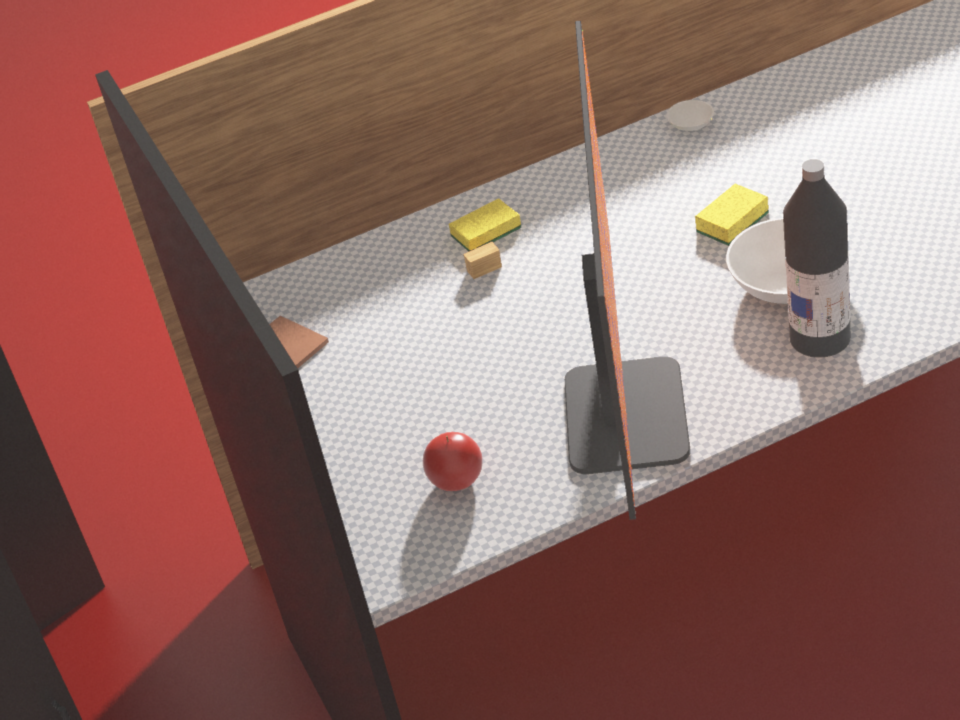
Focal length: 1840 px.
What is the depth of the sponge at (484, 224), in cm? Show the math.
Physical size ≈ 10.6 cm
Endpoints: (456, 239), (513, 211)
Apparent size = √((513 − 456)² + (239 − 211)²) = 64 px
Depth = focal length × physical size / apparent size = 1840 × 10.6 / 64 = 304.8 cm
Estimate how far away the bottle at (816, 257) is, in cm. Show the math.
Physical size ≈ 8.6 cm
Endpoints: (785, 259), (848, 257)
Apparent size = √((848 − 785)² + (259 − 257)²) = 63 px
Depth = focal length × physical size / apparent size = 1840 × 8.6 / 63 = 251.2 cm
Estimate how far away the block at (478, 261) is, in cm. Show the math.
Physical size ≈ 5.8 cm
Endpoints: (466, 267), (499, 253)
Apparent size = √((499 − 466)² + (267 − 253)²) = 36 px
Depth = focal length × physical size / apparent size = 1840 × 5.8 / 36 = 296.4 cm
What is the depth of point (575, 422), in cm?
261.9
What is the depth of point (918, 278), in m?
2.752
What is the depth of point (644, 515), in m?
3.631
